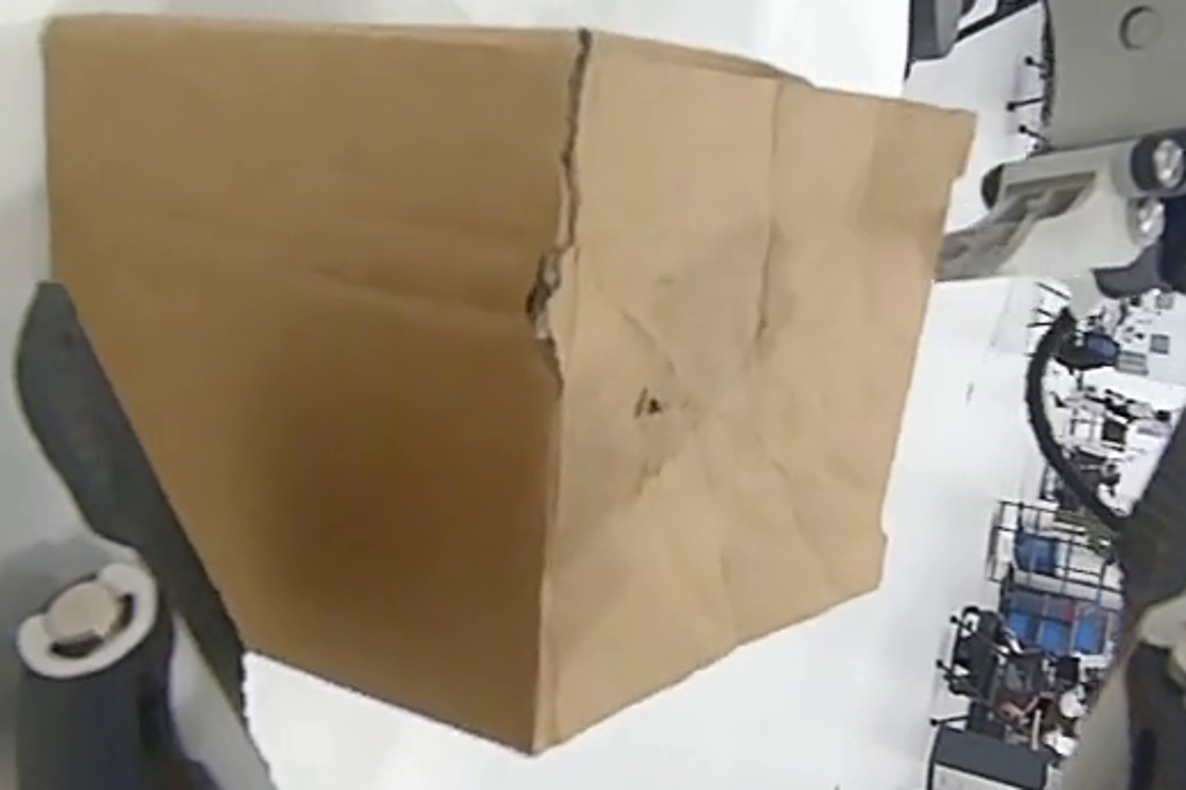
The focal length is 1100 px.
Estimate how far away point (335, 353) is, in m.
0.127
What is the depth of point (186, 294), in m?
0.135
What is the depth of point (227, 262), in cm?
13.1
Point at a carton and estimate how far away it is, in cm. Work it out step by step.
Position in the image: (427, 349)
Edges: (398, 704), (519, 28)
Span in pixels = √((519 - 398)² + (704 - 28)²) = 687 px
Physical span ≈ 8.1 cm
Distance from the camera = focal length × physical span / span in pixels = 1100 × 8.1 / 687 = 13.0 cm
